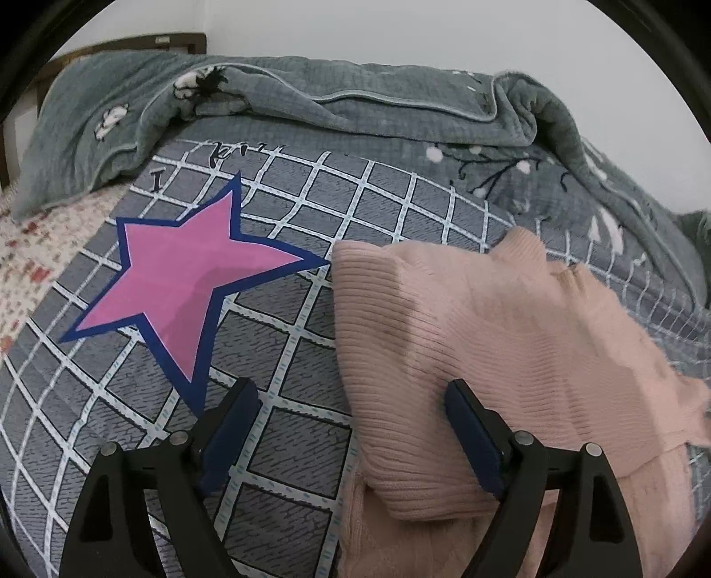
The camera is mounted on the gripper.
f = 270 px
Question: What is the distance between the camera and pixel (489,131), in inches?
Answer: 9.4 inches

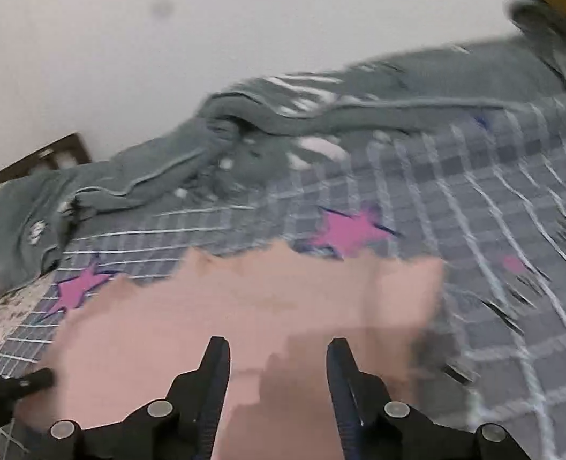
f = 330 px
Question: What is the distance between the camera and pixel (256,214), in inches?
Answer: 20.4 inches

